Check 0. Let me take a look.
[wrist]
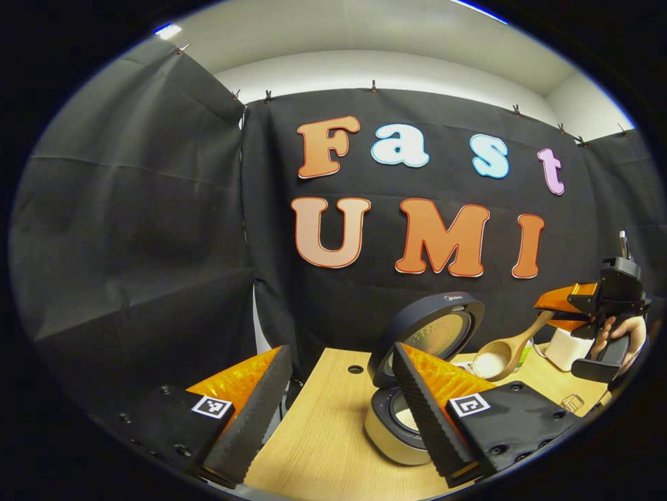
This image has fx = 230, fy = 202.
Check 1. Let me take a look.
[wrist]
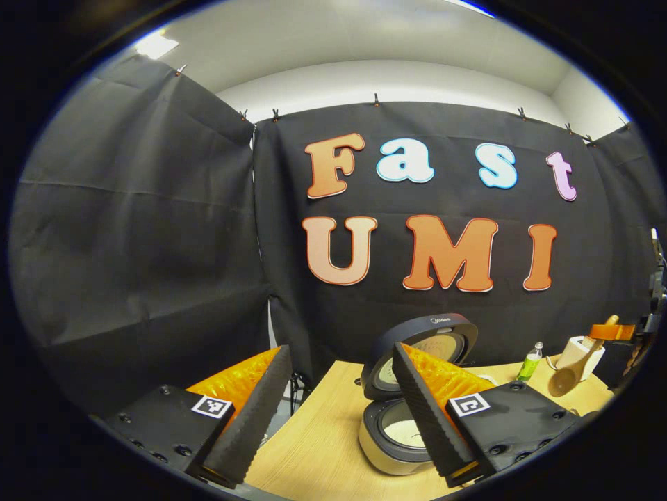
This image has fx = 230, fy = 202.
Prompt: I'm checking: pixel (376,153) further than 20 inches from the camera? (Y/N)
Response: Y.

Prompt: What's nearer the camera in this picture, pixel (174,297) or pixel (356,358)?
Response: Pixel (174,297).

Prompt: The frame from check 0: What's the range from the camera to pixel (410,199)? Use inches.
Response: 31.8 inches.

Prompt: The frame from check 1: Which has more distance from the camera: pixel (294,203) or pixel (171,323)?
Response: Pixel (294,203).

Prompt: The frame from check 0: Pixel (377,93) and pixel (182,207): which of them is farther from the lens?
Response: Pixel (377,93).

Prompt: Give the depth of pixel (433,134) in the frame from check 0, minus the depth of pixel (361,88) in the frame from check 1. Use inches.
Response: -4.8 inches.

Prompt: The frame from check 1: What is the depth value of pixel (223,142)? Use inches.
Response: 31.1 inches.

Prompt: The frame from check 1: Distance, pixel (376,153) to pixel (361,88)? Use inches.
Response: 19.9 inches.

